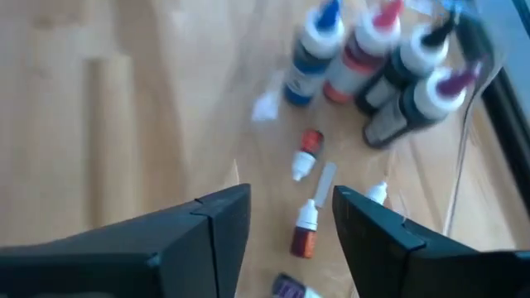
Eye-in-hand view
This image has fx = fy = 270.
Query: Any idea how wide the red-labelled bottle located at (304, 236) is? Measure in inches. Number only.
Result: 0.7
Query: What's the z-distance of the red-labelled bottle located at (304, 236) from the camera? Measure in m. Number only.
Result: 0.224
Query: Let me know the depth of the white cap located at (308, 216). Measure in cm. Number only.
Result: 23.1
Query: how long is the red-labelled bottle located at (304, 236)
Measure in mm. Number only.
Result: 49
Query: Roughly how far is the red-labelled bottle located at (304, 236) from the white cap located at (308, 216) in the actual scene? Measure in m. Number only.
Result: 0.017
